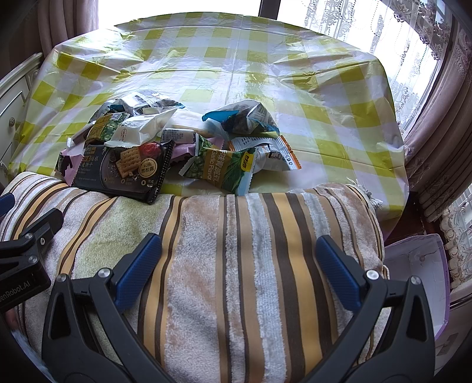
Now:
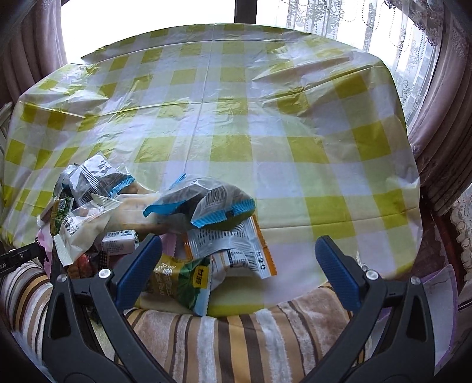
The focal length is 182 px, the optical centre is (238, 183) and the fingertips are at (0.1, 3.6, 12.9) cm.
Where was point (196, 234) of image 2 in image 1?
[240, 139]
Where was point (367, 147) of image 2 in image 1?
[361, 118]
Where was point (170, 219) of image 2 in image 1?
[221, 127]
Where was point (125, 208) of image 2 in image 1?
[182, 117]
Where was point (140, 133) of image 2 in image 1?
[180, 85]
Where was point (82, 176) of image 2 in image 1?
[137, 98]
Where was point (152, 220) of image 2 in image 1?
[206, 126]
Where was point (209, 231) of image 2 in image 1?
[250, 137]
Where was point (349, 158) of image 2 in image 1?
[347, 124]
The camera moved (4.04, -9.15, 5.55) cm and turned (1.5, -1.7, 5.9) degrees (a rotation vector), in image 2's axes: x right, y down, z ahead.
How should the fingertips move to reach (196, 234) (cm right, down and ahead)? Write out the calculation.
Same point in image 1: (240, 139)
Lens distortion: small
Corrected for the turn = (240, 139) rotated by (-1.5, 1.7, -5.9) degrees = (241, 144)
Disparity in y = 144 − 234 = -90 px
Pixels from centre = 144 − 183 = -39 px
Depth = (focal length × move down − pixels from centre × move ahead) ÷ disparity = (182 × (-9.15) − (-39) × 5.55) ÷ (-90) = (-1665.3 − (-216.45)) ÷ (-90) = -1448.85 ÷ (-90) = 16.1 cm
Right of the camera ≈ -3.9 cm
Down from the camera ≈ 4.8 cm
From the fingertips = (right, down, depth) − fingertips = (-3.9, 4.8, 16.1) − (0.1, 3.6, 12.9) = (-4.0, 1.2, 3.2) cm
Between the fingers? no
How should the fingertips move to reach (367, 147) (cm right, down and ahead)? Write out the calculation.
Same point in image 1: (361, 118)
Lens distortion: too large to triangulate
Estimated depth ≈ 22.9 cm
Right of the camera ≈ 20.1 cm
Down from the camera ≈ -5.7 cm
From the fingertips = (right, down, depth) − fingertips = (20.1, -5.7, 22.9) − (0.1, 3.6, 12.9) = (20.0, -9.3, 10.0) cm
Between the fingers? no
